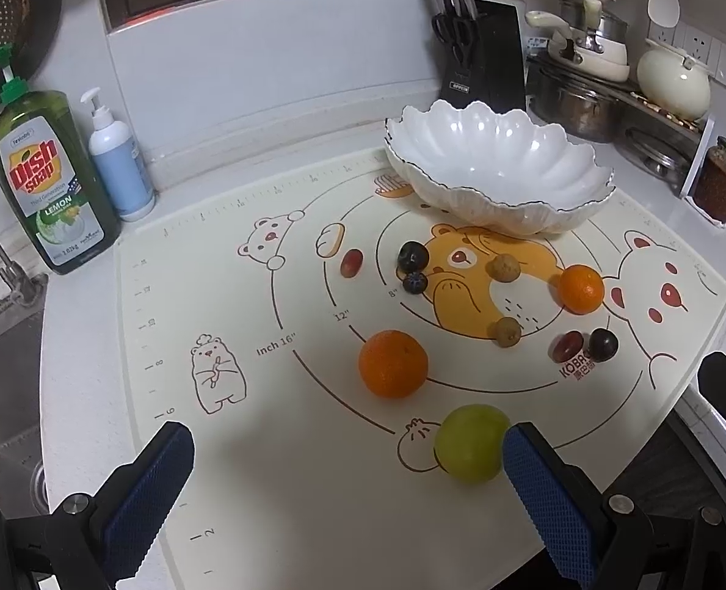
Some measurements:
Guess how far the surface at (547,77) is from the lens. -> 59.2 cm, roughly.
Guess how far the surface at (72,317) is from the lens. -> 31.8 cm, roughly.
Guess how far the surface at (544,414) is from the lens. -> 24.5 cm, roughly.
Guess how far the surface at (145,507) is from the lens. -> 6.9 cm, roughly.
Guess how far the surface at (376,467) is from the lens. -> 22.5 cm, roughly.
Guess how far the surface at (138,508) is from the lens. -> 6.6 cm, roughly.
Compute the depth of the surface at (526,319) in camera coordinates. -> It's 30.6 cm away.
